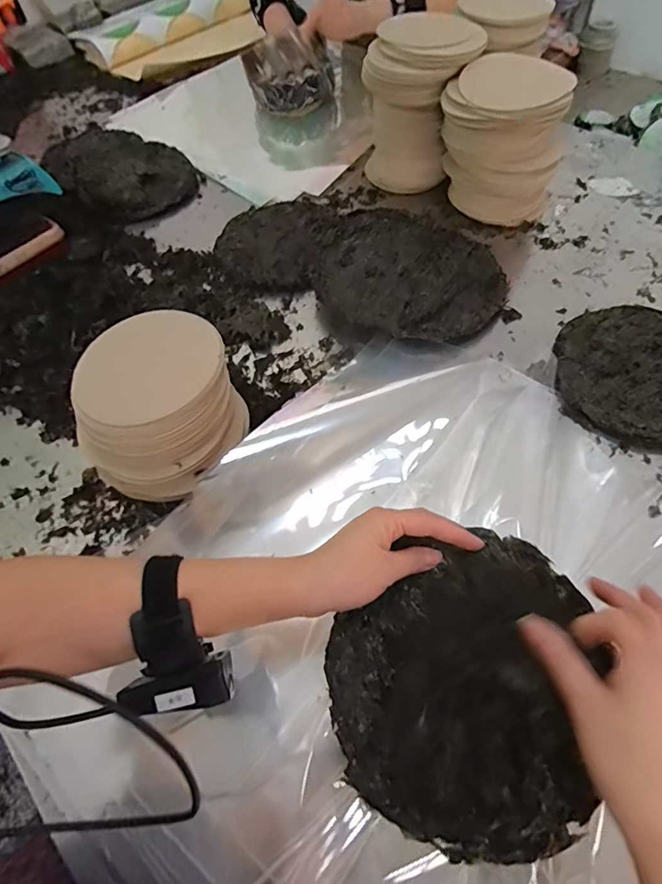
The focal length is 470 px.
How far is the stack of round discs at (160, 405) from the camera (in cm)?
48.8
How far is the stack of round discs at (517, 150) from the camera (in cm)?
68.0
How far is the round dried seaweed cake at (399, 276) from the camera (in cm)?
64.3
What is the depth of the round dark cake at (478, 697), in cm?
32.0
